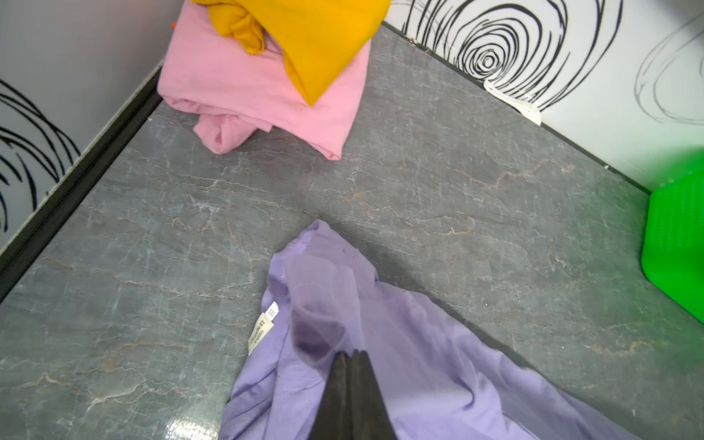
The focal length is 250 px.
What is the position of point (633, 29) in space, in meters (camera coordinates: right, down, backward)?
(0.398, -0.255, -0.346)

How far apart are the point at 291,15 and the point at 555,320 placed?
0.505 m

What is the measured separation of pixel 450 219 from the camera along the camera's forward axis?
0.363 metres

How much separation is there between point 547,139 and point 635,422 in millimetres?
434

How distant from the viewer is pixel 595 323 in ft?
1.265

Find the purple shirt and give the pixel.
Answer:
[419,343]

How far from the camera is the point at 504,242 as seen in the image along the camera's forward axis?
378 millimetres

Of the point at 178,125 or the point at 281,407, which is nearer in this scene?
the point at 281,407

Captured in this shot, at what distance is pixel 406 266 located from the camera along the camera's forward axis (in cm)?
32.9

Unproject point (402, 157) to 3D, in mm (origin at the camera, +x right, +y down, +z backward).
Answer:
(78, -90, -367)

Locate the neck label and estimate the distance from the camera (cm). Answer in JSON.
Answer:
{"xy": [262, 327], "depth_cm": 24.8}

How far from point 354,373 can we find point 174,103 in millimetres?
346

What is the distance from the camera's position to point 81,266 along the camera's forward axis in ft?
0.802

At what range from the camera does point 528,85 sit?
45.2cm

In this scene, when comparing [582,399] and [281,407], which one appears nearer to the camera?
[281,407]

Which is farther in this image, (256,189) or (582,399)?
(582,399)

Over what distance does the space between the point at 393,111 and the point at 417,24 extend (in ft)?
0.606

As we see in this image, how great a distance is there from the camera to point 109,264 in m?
0.250

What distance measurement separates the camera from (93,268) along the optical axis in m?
0.246
